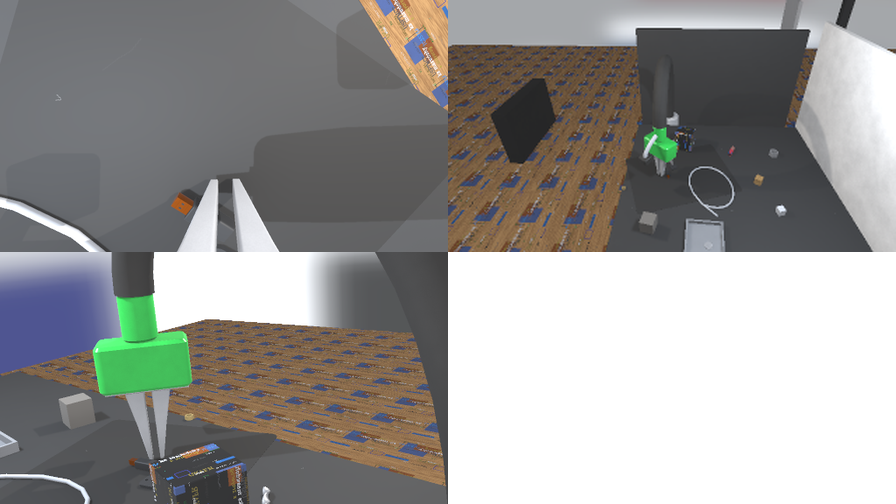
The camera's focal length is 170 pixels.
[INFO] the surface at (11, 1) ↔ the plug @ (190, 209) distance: 0.16 metres
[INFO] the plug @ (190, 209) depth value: 0.11 metres
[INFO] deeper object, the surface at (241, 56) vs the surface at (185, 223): the surface at (185, 223)
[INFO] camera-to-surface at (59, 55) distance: 0.10 metres
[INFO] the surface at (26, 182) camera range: 0.12 metres
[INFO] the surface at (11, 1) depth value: 0.10 metres
